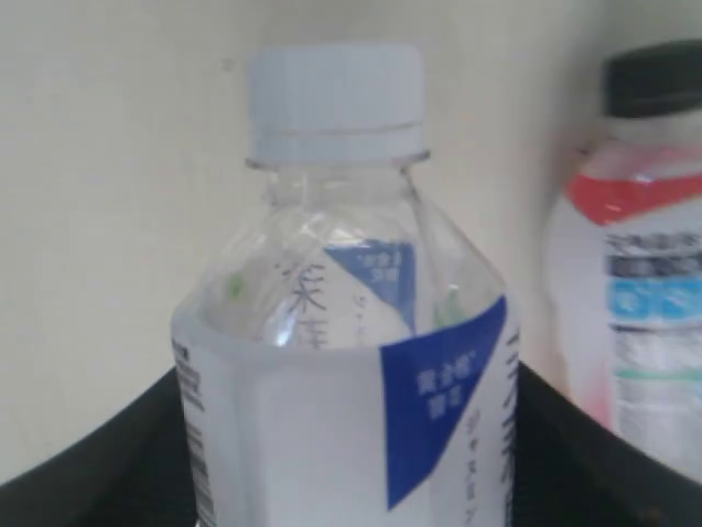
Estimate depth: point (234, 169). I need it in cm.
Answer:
Approximately 20.7 centimeters.
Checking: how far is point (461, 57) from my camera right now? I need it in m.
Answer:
Approximately 0.190 meters.
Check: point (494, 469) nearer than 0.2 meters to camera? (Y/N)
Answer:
Y.
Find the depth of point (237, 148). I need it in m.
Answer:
Approximately 0.204 meters.
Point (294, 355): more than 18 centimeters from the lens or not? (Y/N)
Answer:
N.
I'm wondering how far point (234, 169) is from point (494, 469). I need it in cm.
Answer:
Approximately 15.1 centimeters.
